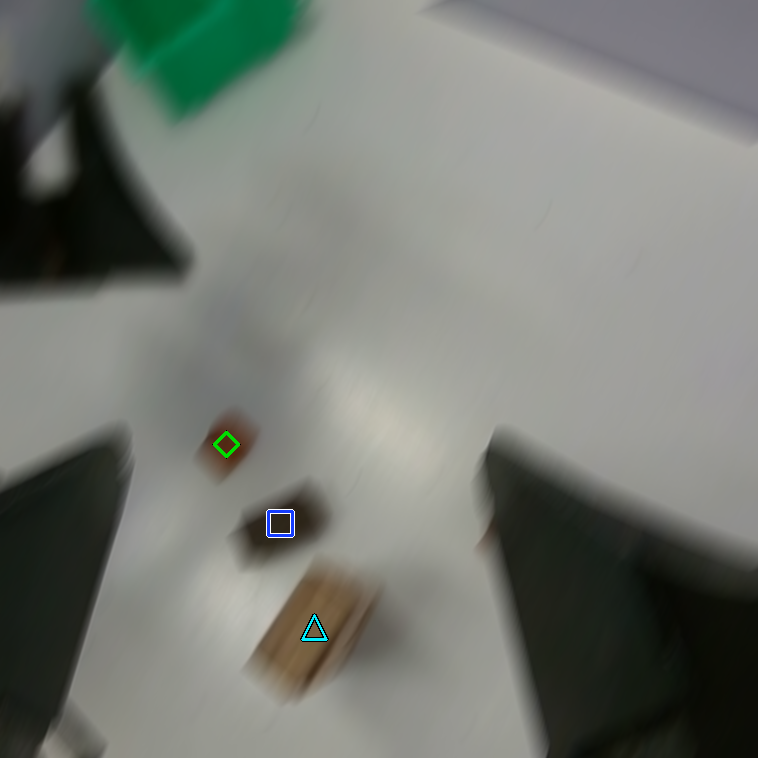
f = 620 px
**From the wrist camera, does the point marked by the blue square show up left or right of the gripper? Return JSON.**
{"answer": "left"}

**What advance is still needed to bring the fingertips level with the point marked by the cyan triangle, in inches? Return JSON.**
{"answer_in": 1.1}

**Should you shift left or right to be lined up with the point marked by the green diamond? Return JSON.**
{"answer": "left"}

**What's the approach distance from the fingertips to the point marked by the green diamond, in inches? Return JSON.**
{"answer_in": 7.8}

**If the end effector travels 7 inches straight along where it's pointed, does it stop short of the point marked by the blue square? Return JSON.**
{"answer": false}

